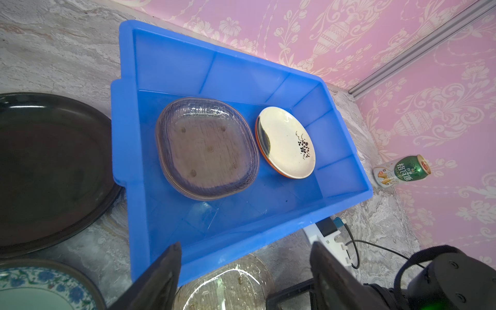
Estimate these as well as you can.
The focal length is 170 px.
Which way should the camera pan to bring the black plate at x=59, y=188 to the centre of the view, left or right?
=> Left
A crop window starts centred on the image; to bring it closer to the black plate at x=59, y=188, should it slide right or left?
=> Left
